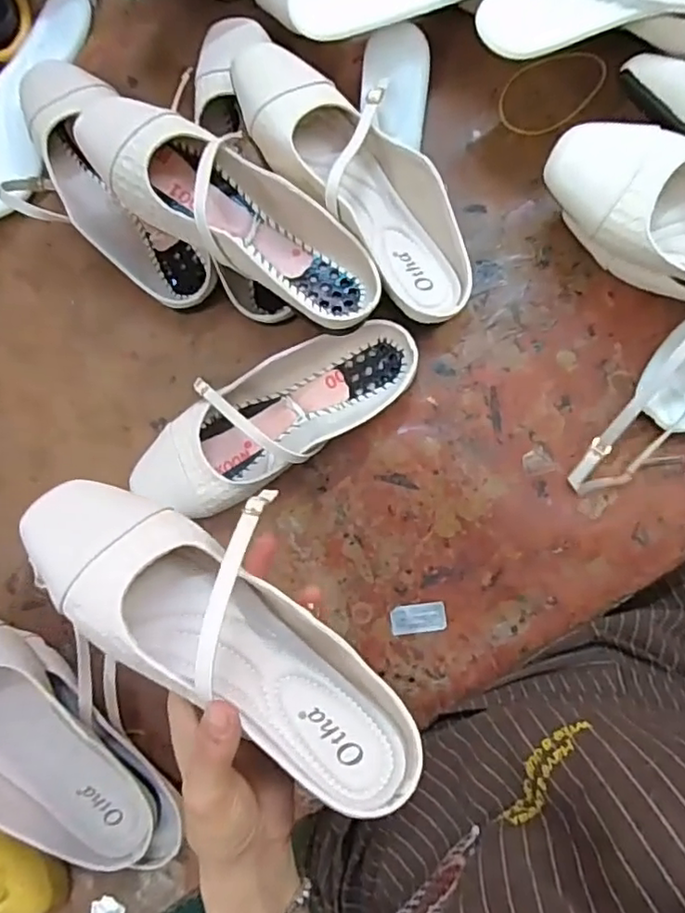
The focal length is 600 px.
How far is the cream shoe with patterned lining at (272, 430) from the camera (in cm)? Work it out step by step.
Edges: (137, 494), (399, 325)
Real size across the line of sight ≈ 23.0 cm
Size in pixels = √((399 − 137)² + (494 − 325)²) = 312 px
Distance = focal length × real size / size in pixels = 600 × 23.0 / 312 = 44.2 cm
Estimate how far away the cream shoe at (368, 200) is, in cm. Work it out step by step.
Edges: (242, 50), (470, 297)
Real size across the line of sight ≈ 23.8 cm
Size in pixels = √((470 − 242)² + (297 − 50)²) = 336 px
Distance = focal length × real size / size in pixels = 600 × 23.8 / 336 = 42.5 cm
